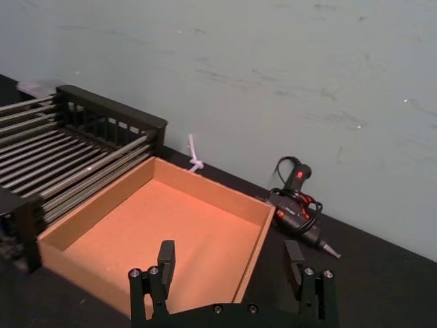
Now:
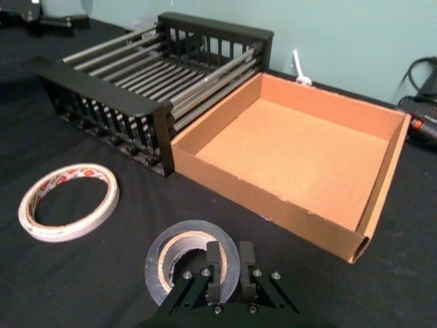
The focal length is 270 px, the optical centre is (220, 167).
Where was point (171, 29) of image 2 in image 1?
[69, 102]
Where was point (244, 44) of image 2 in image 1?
[140, 128]
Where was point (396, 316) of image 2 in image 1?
out of view
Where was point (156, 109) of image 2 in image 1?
[19, 208]
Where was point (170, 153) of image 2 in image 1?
[35, 249]
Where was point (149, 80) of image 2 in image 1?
[35, 152]
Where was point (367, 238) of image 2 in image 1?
out of view
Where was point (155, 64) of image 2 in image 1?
[48, 133]
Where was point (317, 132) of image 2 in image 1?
[201, 218]
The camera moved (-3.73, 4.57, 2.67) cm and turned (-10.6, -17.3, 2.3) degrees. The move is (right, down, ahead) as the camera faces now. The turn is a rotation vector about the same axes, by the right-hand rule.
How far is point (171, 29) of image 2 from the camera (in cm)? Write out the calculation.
Match in image 1: (69, 102)
Lens distortion: small
Without the rotation = (69, 102) rotated by (10.6, 17.3, -2.3) degrees = (155, 61)
Disparity in y = 61 - 29 = 32 px
Pixels from centre = 61 - 167 = -106 px
Depth = (focal length × move down - pixels from centre × move ahead) / disparity = (270 × 4.57 - (-106) × 2.67) / 32 = (1233.9 - (-283.02)) / 32 = 1516.92 / 32 = 47.4 cm
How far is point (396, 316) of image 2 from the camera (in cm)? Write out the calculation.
Match in image 1: out of view, so can't triangulate
Depth ≈ 19.2 cm
